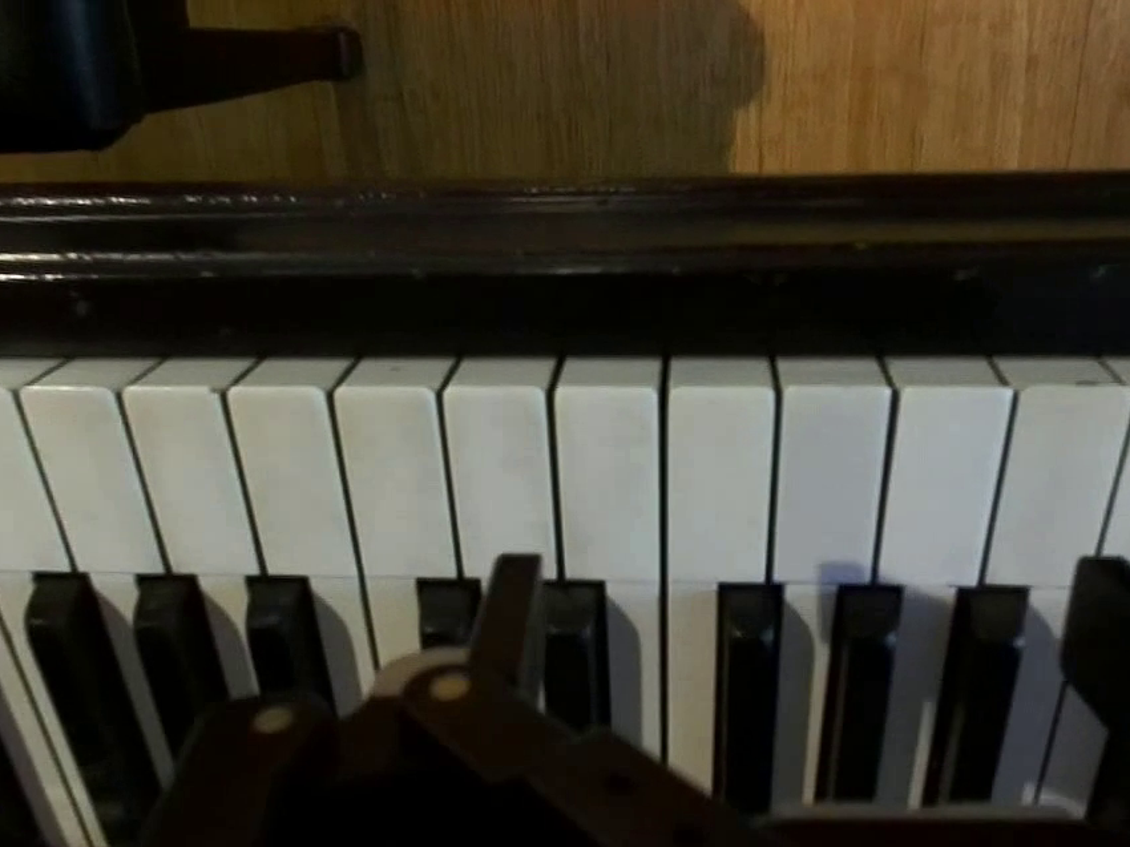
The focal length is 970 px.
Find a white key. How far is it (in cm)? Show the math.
Position in the image: (718, 387)
Opposite edges: (668, 573), (765, 575)
Apparent size = √((765 − 668)² + (575 − 573)²) = 97 px
True size ≈ 2.2 cm
Depth = focal length × true size / apparent size = 970 × 2.2 / 97 = 22.0 cm
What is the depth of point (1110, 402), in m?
0.195
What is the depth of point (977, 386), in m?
0.198
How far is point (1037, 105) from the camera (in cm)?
85.3
